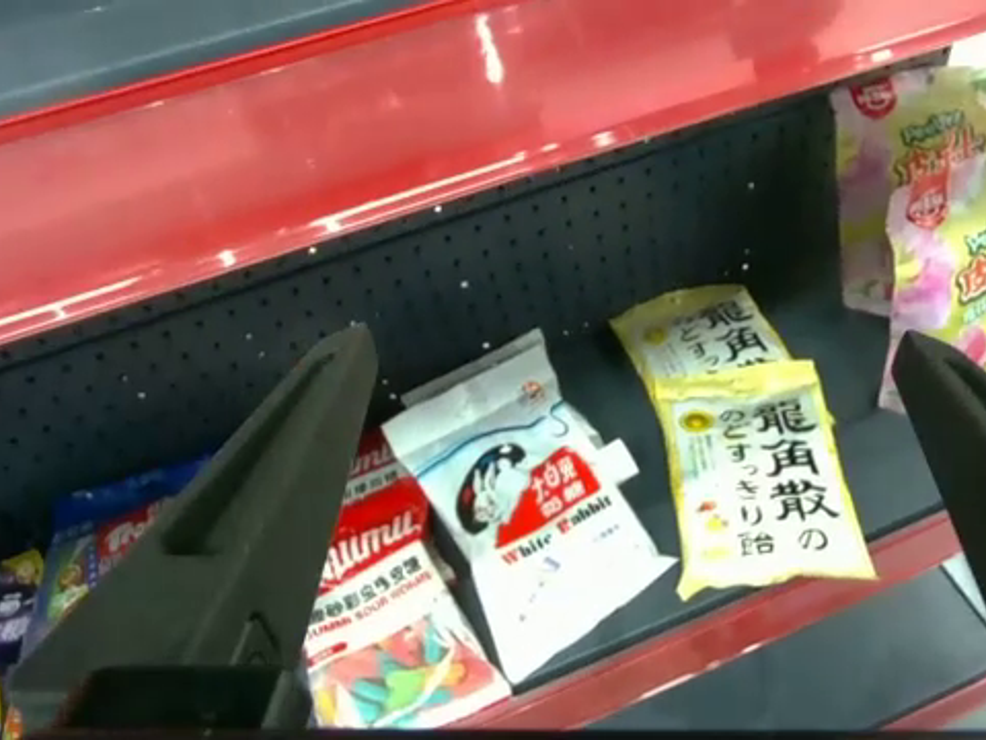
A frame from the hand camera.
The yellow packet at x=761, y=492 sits 19.2 inches from the camera.
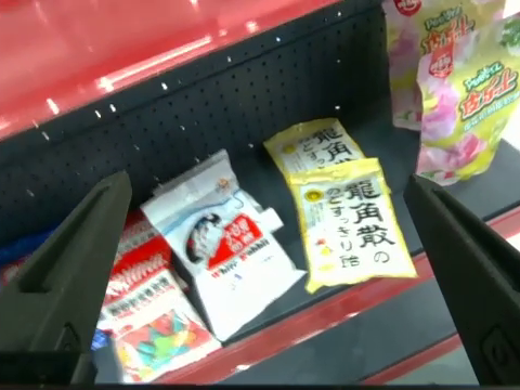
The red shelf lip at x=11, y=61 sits 4.7 inches from the camera.
